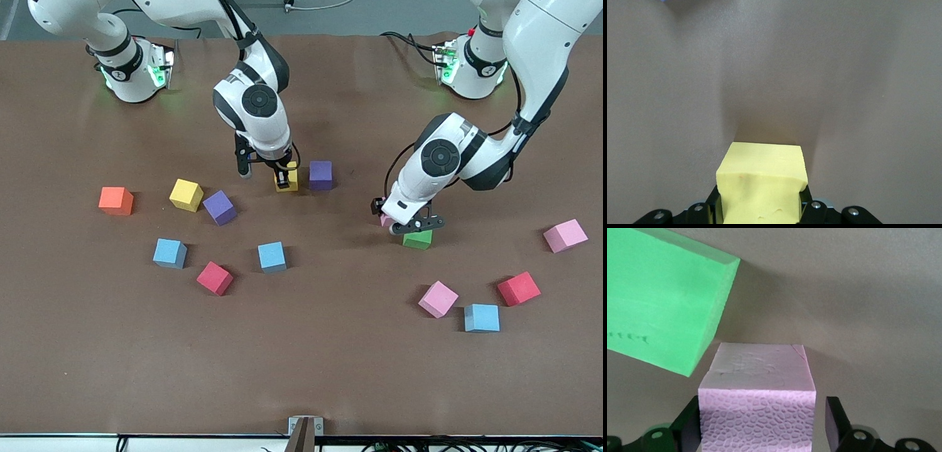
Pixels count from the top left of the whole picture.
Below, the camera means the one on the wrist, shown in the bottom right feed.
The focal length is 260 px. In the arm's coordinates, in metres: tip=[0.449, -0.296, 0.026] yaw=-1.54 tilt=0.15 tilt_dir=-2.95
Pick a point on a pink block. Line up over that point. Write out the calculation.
Pink block: pixel (755, 402)
Where the gripper would land: (765, 415)
Gap right in the picture: about -0.002 m
Gap up in the picture: about 0.029 m
Picture right, in the arm's axes = (cos(yaw), sin(yaw)) = (cos(-1.54), sin(-1.54)) = (0.031, -1.000)
Picture up, in the arm's axes = (-sin(yaw), cos(yaw)) = (1.000, 0.031)
Move = gap right * picture right + gap up * picture up = -0.002 * (0.031, -1.000) + 0.029 * (1.000, 0.031) = (0.029, 0.003) m
New position = tip + move = (0.449, -0.296) + (0.029, 0.003) = (0.478, -0.293) m
Length of the move = sqrt(0.029^2 + 0.003^2) = 0.029 m
Already lined up (within 0.02 m)? 0.029 >= 0.02, so no
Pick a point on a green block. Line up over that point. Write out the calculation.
Green block: pixel (649, 312)
Where the gripper would land: (765, 415)
Gap right in the picture: about -0.050 m
Gap up in the picture: about 0.075 m
Picture right, in the arm's axes = (cos(yaw), sin(yaw)) = (cos(-1.54), sin(-1.54)) = (0.031, -1.000)
Picture up, in the arm's axes = (-sin(yaw), cos(yaw)) = (1.000, 0.031)
Move = gap right * picture right + gap up * picture up = -0.050 * (0.031, -1.000) + 0.075 * (1.000, 0.031) = (0.073, 0.052) m
New position = tip + move = (0.449, -0.296) + (0.073, 0.052) = (0.522, -0.244) m
Length of the move = sqrt(0.073^2 + 0.052^2) = 0.090 m
Already lined up (within 0.02 m)? 0.090 >= 0.02, so no
